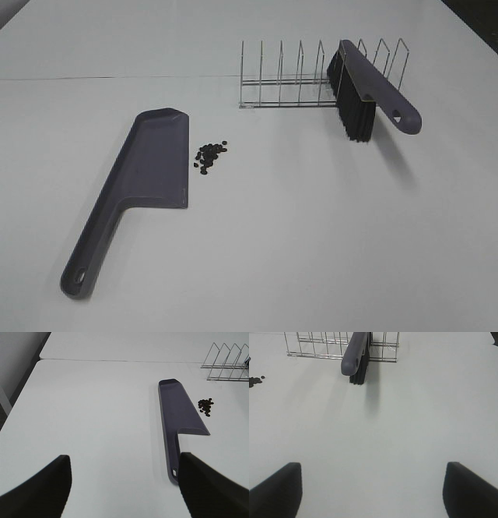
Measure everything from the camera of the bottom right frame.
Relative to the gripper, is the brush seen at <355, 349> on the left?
Yes
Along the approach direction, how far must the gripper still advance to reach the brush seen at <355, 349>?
About 36.5 cm
